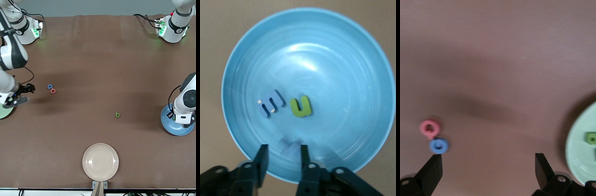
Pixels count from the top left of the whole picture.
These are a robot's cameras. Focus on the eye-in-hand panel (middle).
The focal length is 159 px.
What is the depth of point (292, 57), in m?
0.193
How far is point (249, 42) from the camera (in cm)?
19.1
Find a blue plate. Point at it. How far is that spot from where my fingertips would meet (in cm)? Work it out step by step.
Where the fingertips would meet: at (283, 159), depth: about 16.4 cm
Blue plate: at (357, 61), depth: about 17.0 cm
Forward = object depth - fingertip depth = 17.0 - 16.4 = 0.6 cm
Right of the fingertips: about 7.9 cm
Down from the fingertips: about -10.3 cm
Distance = sqrt(forward^2 + right^2 + down^2) = sqrt(0.6^2 + 7.9^2 + (-10.3)^2) = 13.0 cm
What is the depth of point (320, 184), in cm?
10.5
